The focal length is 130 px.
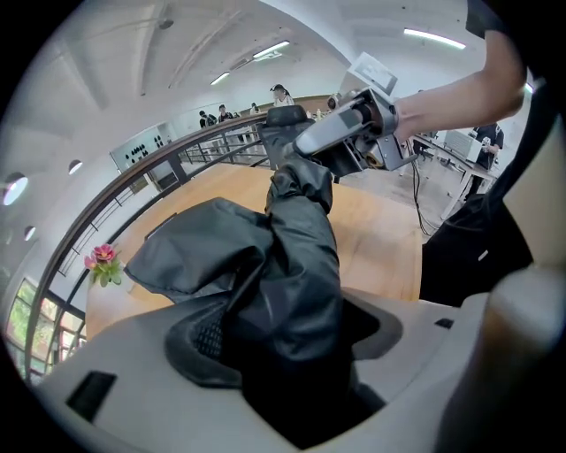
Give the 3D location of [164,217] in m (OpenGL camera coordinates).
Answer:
(-0.482, 0.029, -0.440)

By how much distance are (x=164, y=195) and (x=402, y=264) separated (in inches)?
42.79

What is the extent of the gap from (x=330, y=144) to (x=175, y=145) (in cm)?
91.8

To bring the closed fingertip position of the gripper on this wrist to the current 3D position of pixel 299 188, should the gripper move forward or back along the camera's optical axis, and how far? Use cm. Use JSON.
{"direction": "forward", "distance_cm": 2.6}

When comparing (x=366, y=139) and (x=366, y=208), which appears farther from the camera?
(x=366, y=208)

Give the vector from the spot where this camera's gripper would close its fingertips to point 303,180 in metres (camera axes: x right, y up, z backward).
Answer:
(0.014, 0.100, -0.025)

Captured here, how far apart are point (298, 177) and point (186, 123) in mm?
6334

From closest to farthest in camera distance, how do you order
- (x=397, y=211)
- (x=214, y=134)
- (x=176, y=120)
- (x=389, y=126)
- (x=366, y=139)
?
(x=389, y=126) < (x=366, y=139) < (x=397, y=211) < (x=214, y=134) < (x=176, y=120)

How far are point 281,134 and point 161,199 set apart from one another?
1021 millimetres

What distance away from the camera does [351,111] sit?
11.1 centimetres

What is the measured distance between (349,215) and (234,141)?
142.30 inches

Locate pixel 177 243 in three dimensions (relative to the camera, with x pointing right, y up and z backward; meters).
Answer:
(-0.075, -0.014, -0.080)

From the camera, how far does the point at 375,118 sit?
0.390ft

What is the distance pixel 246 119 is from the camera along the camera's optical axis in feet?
2.872

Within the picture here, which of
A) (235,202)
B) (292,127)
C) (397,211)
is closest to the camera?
(397,211)

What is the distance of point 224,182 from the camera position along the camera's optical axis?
21.77 inches

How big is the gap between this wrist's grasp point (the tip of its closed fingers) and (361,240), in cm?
21.5

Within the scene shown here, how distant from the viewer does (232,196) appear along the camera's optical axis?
0.453 metres

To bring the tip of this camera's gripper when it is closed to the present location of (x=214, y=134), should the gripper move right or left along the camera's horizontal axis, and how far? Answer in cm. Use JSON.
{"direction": "left", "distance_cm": 47.6}

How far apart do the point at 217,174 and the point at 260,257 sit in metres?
0.707

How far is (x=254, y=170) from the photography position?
0.598m

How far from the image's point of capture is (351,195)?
1.196 ft

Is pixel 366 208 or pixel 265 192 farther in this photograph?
pixel 265 192

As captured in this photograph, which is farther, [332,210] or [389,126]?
[332,210]

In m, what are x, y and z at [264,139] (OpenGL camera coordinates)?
(-0.157, 0.731, -1.029)

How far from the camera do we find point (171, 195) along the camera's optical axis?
58.3 centimetres

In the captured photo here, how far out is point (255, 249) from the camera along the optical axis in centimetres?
9.3
